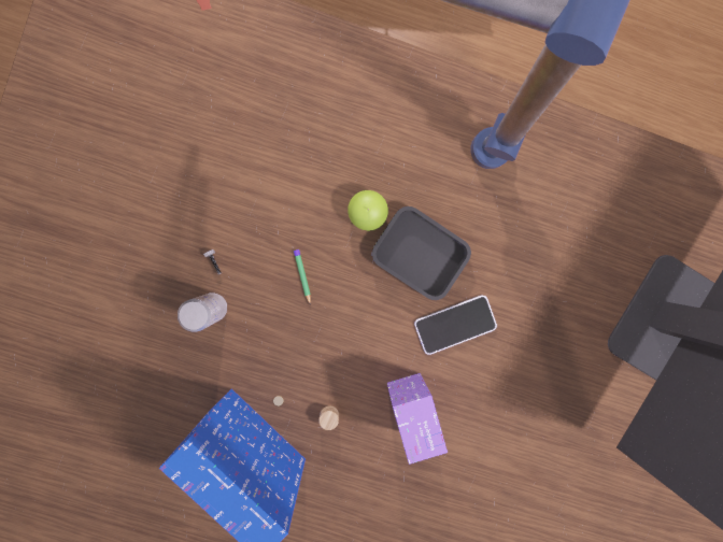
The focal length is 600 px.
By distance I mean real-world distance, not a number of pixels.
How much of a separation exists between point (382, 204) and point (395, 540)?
0.635m

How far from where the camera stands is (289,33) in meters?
1.103

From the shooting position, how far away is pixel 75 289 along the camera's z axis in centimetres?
111.9

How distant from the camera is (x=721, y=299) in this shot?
1003mm

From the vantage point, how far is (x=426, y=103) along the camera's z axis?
1111 millimetres

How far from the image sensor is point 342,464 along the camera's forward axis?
1.137m

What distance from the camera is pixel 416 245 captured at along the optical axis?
1.118 metres

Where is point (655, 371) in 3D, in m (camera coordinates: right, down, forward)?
(0.567, 0.194, 1.126)

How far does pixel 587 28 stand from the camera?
1.605 ft

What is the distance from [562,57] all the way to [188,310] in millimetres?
691

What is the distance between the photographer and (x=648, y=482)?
1.145m

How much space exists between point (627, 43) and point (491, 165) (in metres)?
1.165

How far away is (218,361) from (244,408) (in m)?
0.098

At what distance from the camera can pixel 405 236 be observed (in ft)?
3.666

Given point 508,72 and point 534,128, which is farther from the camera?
point 508,72

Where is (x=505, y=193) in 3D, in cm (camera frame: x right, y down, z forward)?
(27.1, -14.7, 111.9)

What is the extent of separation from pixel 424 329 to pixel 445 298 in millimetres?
71

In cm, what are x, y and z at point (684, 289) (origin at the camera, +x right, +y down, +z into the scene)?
(62.2, 3.6, 112.0)

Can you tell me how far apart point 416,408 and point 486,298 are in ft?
0.897
